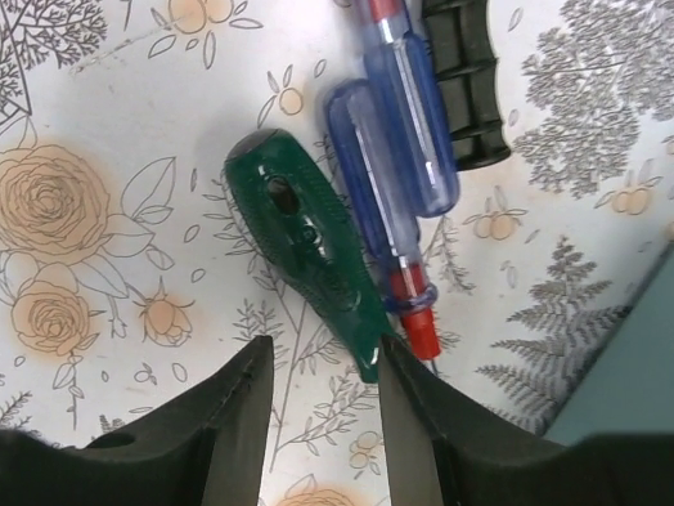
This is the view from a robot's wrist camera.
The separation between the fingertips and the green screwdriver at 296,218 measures 4.0 centimetres.
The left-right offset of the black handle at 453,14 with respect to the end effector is 4.1 centimetres right.
